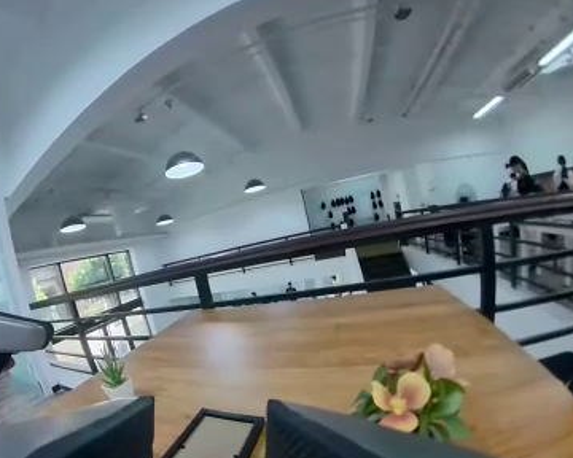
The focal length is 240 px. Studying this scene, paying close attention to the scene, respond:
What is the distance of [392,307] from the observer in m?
0.690

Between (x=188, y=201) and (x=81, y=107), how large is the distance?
4.827 metres

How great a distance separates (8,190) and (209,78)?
2.883 metres

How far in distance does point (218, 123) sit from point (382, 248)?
169.18 inches

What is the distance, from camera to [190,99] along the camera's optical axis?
342.5 cm

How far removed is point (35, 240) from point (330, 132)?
6.547 meters

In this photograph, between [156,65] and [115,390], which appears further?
[156,65]

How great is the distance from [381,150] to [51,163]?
6.026 metres

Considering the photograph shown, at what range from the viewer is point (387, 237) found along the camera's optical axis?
94.7 centimetres

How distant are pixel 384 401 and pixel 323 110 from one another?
5.668 m

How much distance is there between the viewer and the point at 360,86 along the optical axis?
14.244 ft

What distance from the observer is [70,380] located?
135.8 cm

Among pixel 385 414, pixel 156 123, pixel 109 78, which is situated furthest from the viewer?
pixel 156 123

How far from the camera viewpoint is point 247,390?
1.217ft

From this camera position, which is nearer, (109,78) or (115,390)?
(115,390)

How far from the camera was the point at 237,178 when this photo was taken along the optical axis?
5890mm

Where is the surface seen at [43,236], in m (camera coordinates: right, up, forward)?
(-4.513, 0.129, 3.119)

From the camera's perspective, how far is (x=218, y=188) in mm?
5868

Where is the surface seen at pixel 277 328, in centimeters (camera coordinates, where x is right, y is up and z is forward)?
(-1.5, -28.1, 65.7)

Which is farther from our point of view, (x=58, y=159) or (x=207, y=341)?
(x=58, y=159)

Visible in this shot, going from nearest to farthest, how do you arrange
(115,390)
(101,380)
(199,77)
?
1. (115,390)
2. (101,380)
3. (199,77)

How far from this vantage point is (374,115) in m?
5.472

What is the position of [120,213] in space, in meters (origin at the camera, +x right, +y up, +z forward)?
(-3.641, 0.503, 4.602)
